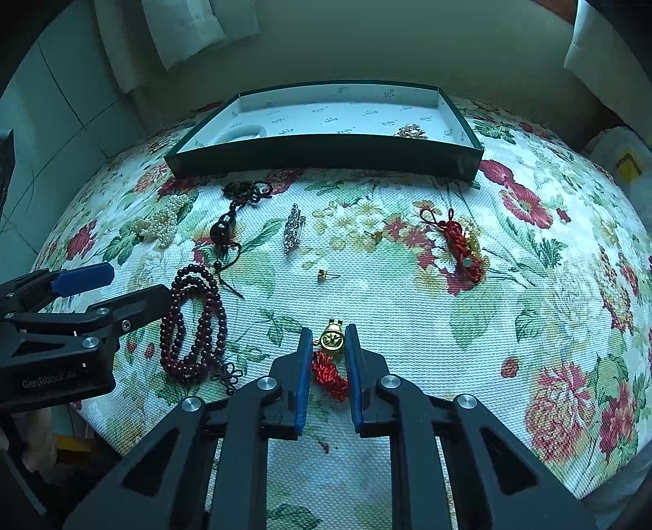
Where along the depth axis is the gold charm at (332, 338), counting from the camera, in metres? Just the number.
0.121
From this vantage point, how far off is the spot at (496, 407), in metres? Just the number.
0.098
Ranking the green tray at (326, 153) and the spot at (479, 132) by distance from the camera, which comes out farther?
spot at (479, 132)
Taking the spot at (344, 433) as the reference, how far behind it is the spot at (449, 287) in depth, in metres? Just the number.
0.037
